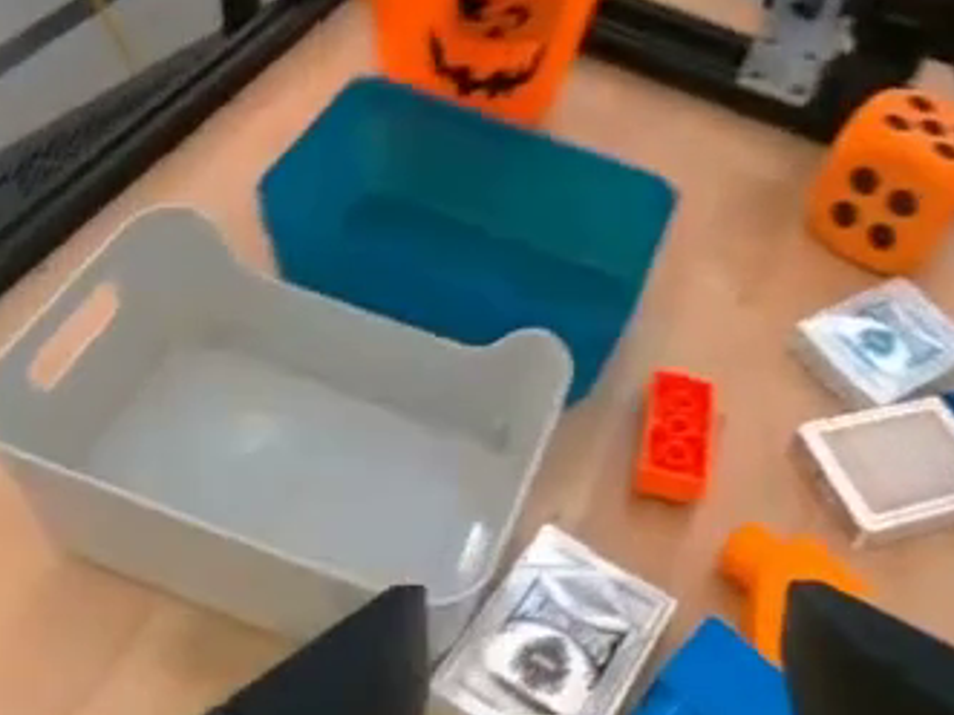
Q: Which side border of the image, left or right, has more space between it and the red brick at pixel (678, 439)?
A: Left.
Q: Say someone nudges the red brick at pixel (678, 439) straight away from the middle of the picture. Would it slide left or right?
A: Right.
